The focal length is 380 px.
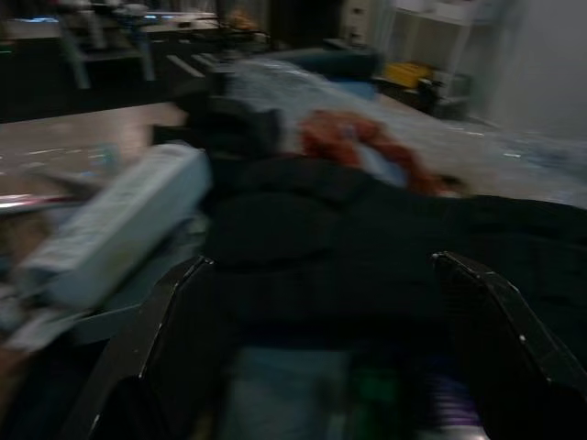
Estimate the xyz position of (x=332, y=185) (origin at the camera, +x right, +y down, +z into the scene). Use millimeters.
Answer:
(17, -17, 185)

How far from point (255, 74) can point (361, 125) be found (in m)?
0.155

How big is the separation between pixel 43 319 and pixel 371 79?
0.399 m

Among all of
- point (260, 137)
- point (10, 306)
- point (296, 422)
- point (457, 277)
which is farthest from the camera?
point (260, 137)

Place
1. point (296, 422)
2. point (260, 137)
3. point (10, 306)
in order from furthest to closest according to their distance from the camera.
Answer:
point (260, 137) > point (10, 306) > point (296, 422)

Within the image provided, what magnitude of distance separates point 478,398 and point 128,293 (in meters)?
0.172

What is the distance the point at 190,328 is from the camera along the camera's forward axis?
0.263 feet

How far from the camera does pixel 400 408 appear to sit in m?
0.147

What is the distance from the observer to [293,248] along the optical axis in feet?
0.566

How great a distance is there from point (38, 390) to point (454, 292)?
0.584 feet

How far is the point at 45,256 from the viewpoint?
18.7 centimetres

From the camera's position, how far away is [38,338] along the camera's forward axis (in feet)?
0.566

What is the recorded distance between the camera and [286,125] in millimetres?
305

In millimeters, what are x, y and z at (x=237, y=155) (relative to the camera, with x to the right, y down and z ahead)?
(-43, -46, 265)

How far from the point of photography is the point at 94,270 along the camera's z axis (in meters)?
0.187

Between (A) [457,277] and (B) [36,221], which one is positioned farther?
(B) [36,221]

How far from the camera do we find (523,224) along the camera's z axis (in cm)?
16.6

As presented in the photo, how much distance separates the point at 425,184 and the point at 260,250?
11.4cm

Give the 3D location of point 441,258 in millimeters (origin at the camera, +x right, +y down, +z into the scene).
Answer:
(39, 10, 102)

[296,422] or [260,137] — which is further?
[260,137]

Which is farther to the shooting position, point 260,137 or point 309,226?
point 260,137

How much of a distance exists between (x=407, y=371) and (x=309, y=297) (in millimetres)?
50

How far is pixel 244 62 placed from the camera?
0.371 metres
